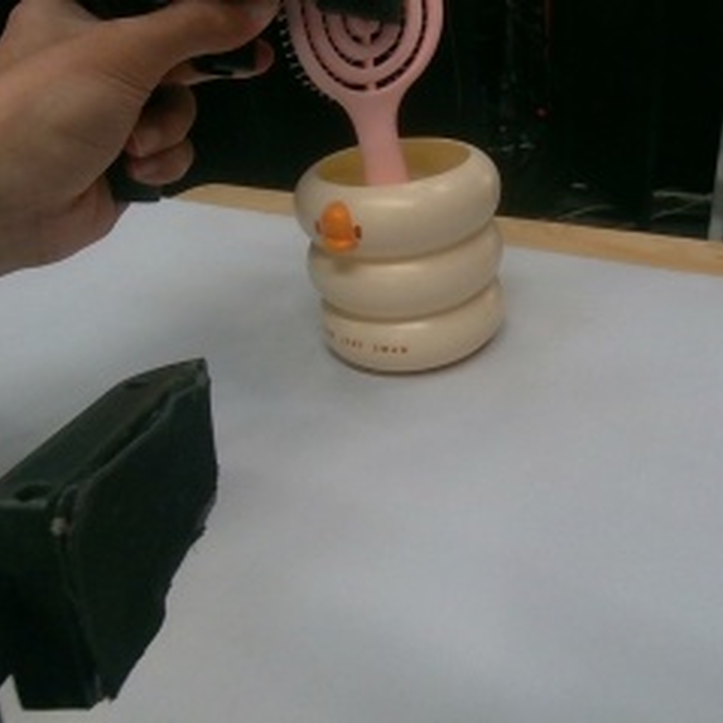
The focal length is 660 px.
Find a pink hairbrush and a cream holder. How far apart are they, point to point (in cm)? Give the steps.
Pink hairbrush: at (363, 52), depth ≈ 28.7 cm
Cream holder: at (405, 239), depth ≈ 29.6 cm
Offset across the image ≈ 8.3 cm
Depth offset = 29.6 − 28.7 = 0.9 cm
Total distance = √(offset across the image² + depth offset²) = √(8.3² + 0.9²) = 8.3 cm
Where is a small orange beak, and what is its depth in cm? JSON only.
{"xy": [335, 227], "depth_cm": 29.3}
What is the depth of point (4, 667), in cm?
6.5
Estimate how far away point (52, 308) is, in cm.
45.8
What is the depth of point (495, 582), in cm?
22.6
